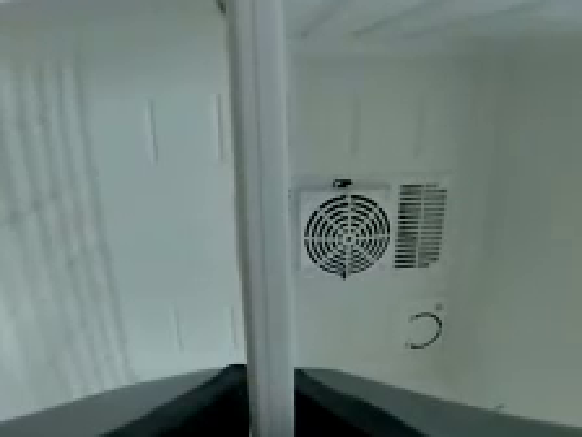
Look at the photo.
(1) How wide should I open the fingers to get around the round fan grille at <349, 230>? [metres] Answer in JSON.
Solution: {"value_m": 0.081}
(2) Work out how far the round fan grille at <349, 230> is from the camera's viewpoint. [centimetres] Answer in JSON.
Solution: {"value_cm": 36.1}
